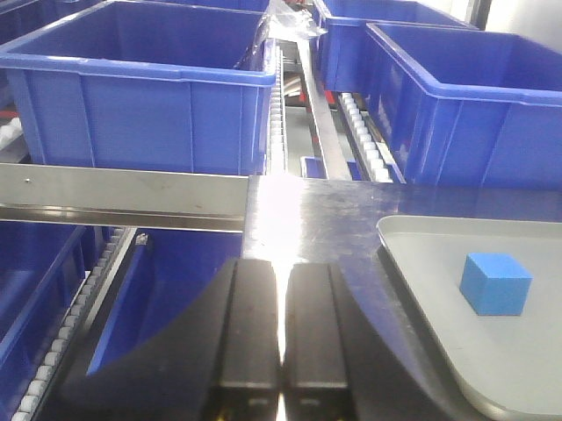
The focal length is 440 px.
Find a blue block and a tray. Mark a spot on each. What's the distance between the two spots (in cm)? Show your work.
Blue block: at (496, 282), depth ≈ 33.3 cm
Tray: at (413, 263), depth ≈ 40.8 cm
Difference across the image ≈ 3.8 cm
Depth difference = 40.8 - 33.3 = 7.5 cm
Straight-line distance = √(difference across the image² + depth difference²) = √(3.8² + 7.5²) = 8.4 cm
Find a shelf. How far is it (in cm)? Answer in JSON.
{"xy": [123, 195], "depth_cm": 63.1}
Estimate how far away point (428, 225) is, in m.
0.47
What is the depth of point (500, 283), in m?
0.33
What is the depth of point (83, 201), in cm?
61.5
